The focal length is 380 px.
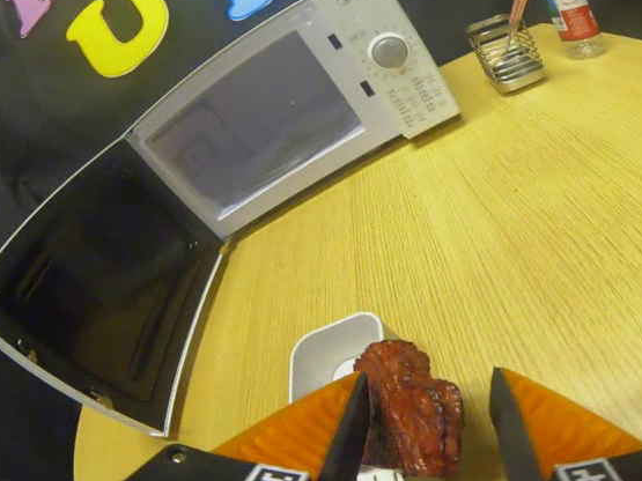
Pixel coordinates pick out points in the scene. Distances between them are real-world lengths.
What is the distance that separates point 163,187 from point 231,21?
525 mm

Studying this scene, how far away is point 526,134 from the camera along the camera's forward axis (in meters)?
0.316

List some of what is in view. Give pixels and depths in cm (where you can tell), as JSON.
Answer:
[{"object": "small wire holder", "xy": [507, 54]}, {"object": "white microwave", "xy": [290, 104], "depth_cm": 43.6}, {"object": "pale wood-grain tabletop", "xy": [603, 202], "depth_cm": 20.2}, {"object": "clear plastic bottle", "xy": [563, 6]}, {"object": "small white tray", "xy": [331, 350], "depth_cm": 21.9}]

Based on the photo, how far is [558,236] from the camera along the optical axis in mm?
212

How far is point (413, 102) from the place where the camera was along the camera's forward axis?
15.57 inches

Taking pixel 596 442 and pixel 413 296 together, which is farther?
pixel 413 296

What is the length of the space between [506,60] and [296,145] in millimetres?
293

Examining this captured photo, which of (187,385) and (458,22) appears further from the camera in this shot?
(458,22)

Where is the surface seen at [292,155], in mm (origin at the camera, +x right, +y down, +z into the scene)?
(-42, -127, 492)

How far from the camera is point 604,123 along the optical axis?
252mm

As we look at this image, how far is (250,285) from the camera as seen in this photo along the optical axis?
0.439 m

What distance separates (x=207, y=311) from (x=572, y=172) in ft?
1.406

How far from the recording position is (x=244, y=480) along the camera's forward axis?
71mm

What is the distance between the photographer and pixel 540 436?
0.265ft

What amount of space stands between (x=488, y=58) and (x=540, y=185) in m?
0.246

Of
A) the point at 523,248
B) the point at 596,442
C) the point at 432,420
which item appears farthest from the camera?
the point at 523,248

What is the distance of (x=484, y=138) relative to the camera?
0.357m

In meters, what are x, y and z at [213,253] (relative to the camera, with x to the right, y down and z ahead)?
(-0.153, 0.022, 0.521)
